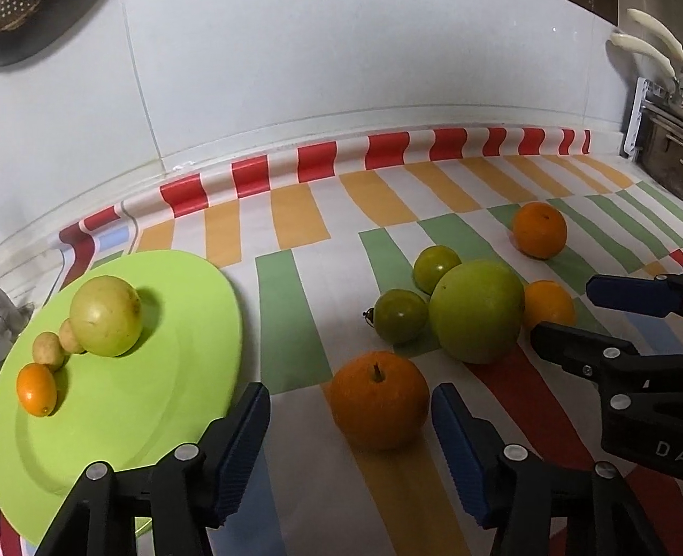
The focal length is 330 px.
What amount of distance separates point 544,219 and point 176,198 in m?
0.320

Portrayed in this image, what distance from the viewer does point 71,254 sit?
282 mm

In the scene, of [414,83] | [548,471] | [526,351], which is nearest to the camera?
[548,471]

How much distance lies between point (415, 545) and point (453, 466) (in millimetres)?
47

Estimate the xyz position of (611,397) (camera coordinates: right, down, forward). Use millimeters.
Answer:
(85, 35, 72)

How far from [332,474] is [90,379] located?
16.2 centimetres

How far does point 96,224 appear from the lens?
0.884ft

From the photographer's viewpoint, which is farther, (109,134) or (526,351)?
(109,134)

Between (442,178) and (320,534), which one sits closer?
(320,534)

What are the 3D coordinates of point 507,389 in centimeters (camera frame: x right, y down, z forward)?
(8.1, 5.3, 13.9)

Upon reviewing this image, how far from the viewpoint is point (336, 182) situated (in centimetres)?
31.7

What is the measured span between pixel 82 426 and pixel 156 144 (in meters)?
0.263

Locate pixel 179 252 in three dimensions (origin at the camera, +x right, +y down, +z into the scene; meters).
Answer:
(-0.117, -0.020, 0.219)

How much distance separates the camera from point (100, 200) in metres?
0.277

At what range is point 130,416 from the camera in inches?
5.43

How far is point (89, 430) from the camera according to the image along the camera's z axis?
0.130 metres

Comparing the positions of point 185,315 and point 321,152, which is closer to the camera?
point 185,315

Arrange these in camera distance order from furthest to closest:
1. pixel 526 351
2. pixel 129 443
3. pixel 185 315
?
pixel 185 315, pixel 526 351, pixel 129 443

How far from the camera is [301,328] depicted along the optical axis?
0.596 ft

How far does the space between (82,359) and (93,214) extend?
174mm

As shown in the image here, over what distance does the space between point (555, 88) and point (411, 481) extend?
0.503 metres

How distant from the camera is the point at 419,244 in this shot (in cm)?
23.1

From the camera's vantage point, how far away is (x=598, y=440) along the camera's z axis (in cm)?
10.8
